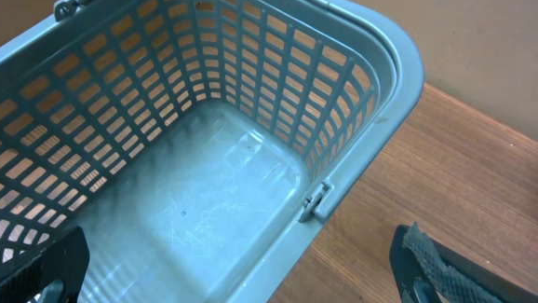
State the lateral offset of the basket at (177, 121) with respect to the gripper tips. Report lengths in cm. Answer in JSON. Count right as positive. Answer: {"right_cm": -10.4}
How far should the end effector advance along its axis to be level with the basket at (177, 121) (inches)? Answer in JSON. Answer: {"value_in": 15.1}
